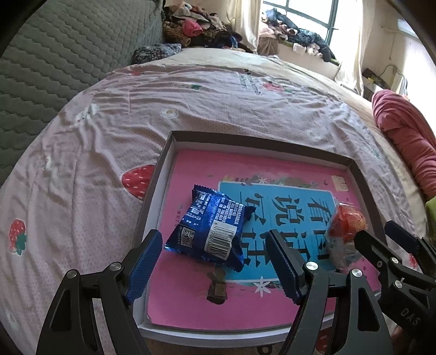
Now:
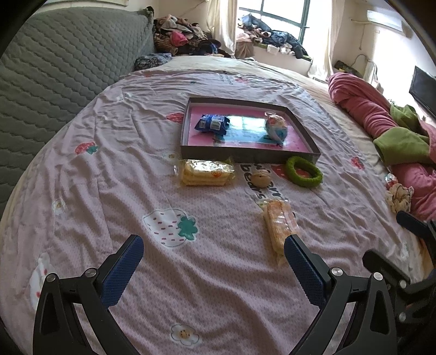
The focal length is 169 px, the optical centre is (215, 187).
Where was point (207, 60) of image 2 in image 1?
[224, 54]
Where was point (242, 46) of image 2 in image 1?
[266, 42]
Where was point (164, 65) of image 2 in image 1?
[169, 58]
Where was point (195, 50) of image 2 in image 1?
[211, 41]
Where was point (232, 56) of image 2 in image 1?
[254, 52]
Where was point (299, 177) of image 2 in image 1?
out of view
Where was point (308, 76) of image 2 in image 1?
[336, 82]
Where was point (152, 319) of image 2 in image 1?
out of view
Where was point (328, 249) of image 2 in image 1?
out of view
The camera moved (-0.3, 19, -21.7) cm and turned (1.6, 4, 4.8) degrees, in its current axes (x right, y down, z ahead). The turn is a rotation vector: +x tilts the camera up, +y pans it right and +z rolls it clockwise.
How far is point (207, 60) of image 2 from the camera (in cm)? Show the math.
Match in image 1: (224, 54)
Lens distortion: too large to triangulate
Estimated depth ≈ 107.0 cm
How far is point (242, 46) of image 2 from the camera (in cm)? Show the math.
Match in image 1: (266, 42)
Lens distortion: too large to triangulate
Estimated depth ≈ 186.9 cm
